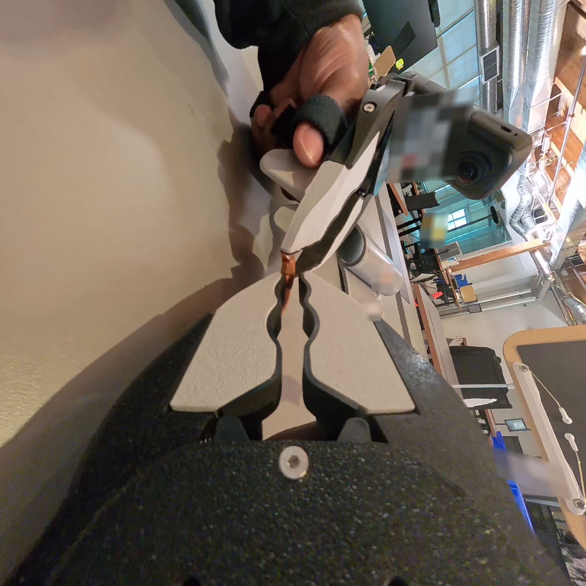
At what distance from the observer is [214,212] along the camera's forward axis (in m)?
0.16

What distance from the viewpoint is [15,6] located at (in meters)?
0.10

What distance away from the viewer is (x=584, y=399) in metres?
0.41

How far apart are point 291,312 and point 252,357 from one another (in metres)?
0.12

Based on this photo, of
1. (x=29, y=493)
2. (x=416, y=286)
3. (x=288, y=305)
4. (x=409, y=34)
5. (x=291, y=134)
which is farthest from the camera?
(x=409, y=34)

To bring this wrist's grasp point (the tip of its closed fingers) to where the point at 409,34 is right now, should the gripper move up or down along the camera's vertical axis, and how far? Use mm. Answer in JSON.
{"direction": "up", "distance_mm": 2709}

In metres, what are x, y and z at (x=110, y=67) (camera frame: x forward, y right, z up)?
(0.128, -0.095, 0.118)

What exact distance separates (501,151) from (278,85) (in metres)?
0.17

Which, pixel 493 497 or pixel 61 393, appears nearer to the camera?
pixel 493 497

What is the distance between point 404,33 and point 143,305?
3.96 m

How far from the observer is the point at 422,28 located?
13.035 ft

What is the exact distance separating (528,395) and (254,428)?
528 millimetres

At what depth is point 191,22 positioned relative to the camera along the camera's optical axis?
196mm

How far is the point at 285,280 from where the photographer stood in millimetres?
123

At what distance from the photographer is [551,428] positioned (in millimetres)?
395

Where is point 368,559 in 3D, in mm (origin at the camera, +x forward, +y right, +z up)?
(39, 12, -42)

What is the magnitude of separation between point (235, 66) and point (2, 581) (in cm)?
33.6

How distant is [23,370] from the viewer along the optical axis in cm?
7.6

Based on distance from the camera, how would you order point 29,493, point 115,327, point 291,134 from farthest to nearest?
1. point 291,134
2. point 115,327
3. point 29,493

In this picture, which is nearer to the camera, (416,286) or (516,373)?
(516,373)

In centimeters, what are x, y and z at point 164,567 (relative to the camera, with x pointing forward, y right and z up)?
(3.7, -2.0, -4.2)

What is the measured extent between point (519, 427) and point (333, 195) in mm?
6989

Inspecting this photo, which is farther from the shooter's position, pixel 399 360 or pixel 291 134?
pixel 291 134

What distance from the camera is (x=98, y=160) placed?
0.11 m

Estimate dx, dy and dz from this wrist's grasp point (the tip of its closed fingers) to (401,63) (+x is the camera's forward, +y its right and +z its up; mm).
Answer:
(3466, 1598, 3358)

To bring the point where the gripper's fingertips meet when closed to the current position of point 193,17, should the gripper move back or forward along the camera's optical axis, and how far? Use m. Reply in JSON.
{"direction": "forward", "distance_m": 0.058}

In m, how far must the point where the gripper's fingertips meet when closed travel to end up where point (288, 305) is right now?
0.06
